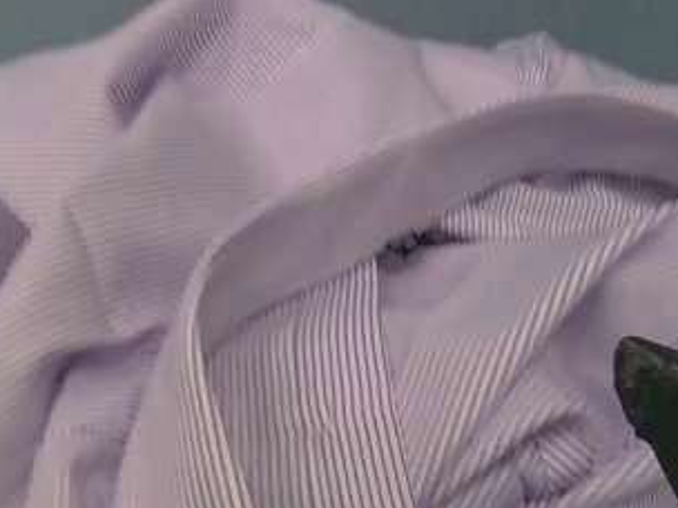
The real-world distance between the spot at (442, 32) and the spot at (105, 422) is approximately 12 inches.
As for the spot at (105, 422) and the spot at (128, 3), the farther away is the spot at (128, 3).
The depth at the spot at (76, 455) is 9 inches.
